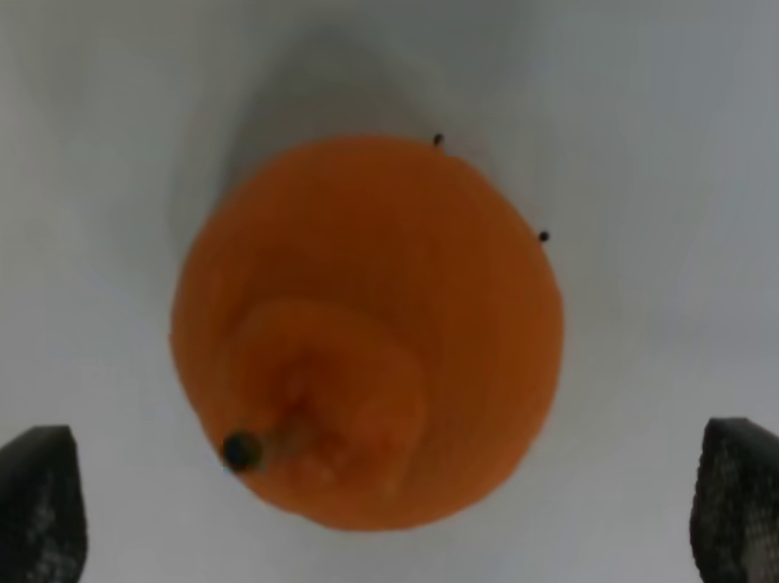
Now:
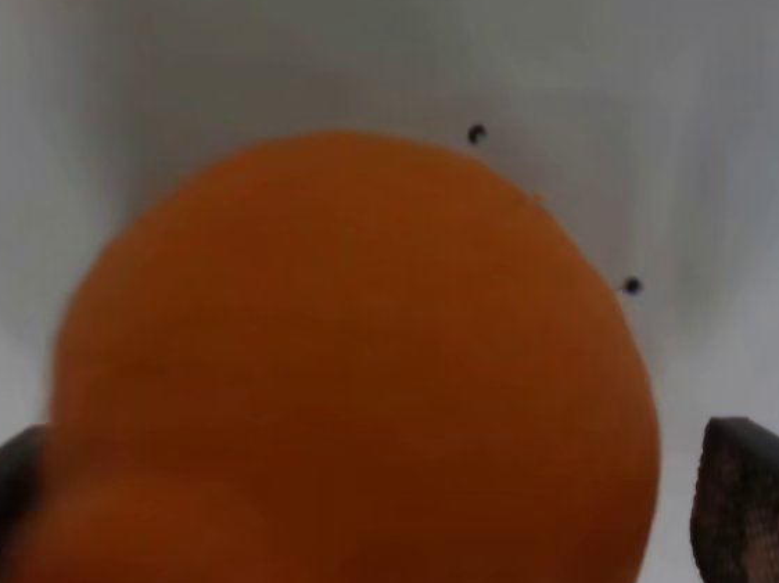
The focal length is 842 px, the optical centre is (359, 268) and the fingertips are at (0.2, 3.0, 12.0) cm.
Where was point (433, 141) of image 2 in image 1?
[410, 136]
